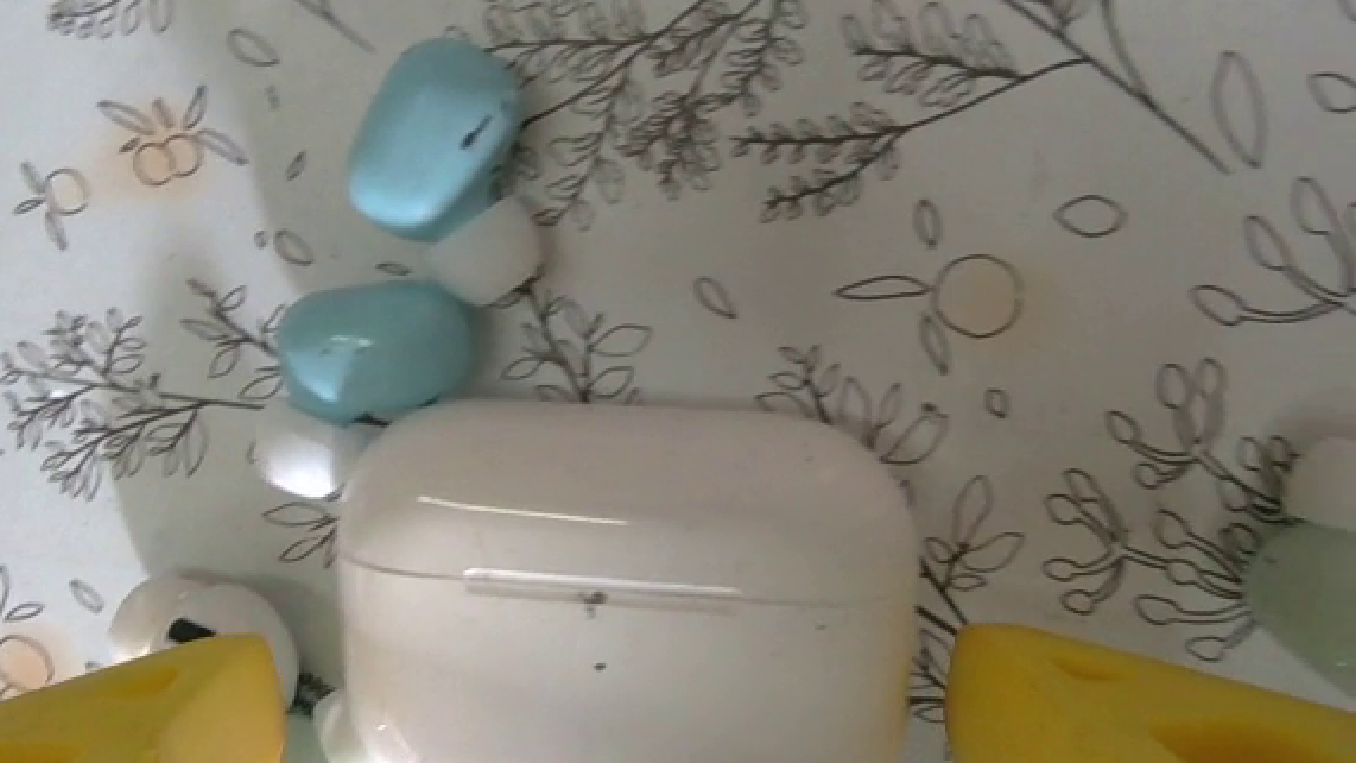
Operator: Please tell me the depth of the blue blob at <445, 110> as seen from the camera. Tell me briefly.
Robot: Roughly 3.7 inches.
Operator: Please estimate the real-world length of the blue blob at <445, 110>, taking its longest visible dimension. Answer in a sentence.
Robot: That's around 0.8 inches.
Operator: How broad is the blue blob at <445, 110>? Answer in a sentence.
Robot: It's about 0.6 inches across.
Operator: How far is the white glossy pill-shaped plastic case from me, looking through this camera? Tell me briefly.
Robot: About 3.6 inches.
